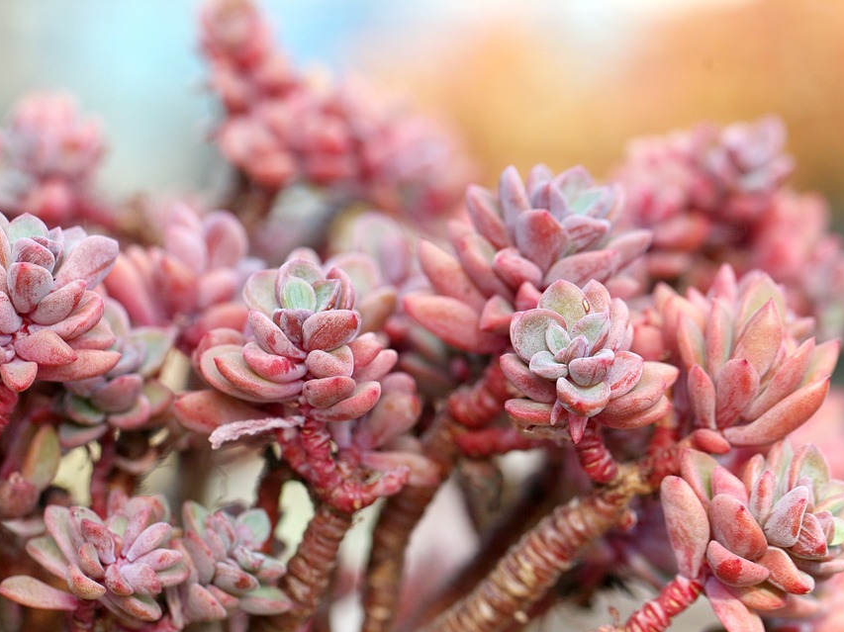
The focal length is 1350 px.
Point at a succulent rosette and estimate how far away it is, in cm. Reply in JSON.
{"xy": [519, 252], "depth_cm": 17.9}
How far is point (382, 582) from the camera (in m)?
0.204
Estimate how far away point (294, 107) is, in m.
0.264
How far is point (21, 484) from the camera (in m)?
0.177
